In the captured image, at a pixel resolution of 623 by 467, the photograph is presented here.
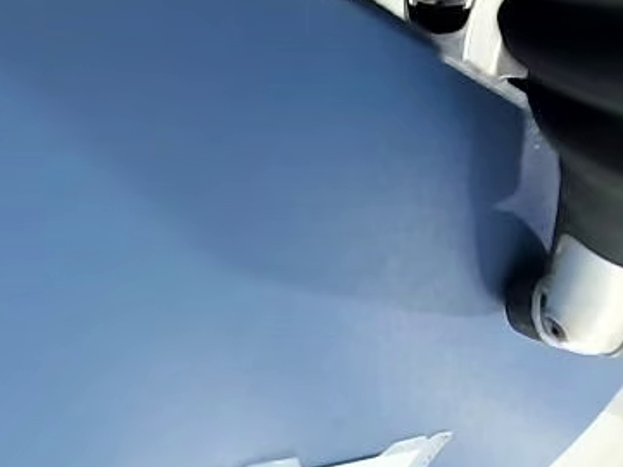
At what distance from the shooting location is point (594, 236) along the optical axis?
0.083 meters

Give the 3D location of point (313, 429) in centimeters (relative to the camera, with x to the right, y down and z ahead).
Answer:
(0.1, 4.8, 13.1)

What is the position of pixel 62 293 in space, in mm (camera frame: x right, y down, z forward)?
(-35, 9, 85)

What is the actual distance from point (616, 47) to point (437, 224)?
0.174ft

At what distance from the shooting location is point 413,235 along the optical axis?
0.110 meters

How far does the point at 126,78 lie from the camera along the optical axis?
0.072 m

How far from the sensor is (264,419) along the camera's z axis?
0.124 metres

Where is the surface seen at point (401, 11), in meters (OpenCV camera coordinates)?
(0.027, -0.066, 0.163)

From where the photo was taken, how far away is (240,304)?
0.103m

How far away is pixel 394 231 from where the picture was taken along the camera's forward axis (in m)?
0.108

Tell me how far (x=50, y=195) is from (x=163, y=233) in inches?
0.62

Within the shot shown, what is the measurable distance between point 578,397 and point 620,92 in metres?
0.126

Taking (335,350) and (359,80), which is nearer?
(359,80)

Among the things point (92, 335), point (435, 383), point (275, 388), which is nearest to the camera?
point (92, 335)

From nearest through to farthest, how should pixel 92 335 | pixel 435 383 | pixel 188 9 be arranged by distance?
pixel 188 9
pixel 92 335
pixel 435 383

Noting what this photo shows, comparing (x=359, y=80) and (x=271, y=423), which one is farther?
(x=271, y=423)

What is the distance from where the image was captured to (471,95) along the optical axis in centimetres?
9.3

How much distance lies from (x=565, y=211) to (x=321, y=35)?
5.0 centimetres

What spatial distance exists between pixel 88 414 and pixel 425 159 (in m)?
0.075

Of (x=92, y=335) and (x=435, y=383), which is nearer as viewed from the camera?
(x=92, y=335)

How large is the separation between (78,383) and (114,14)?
6.1 cm

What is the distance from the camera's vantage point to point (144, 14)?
7.0cm

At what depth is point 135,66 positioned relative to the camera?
7.1cm
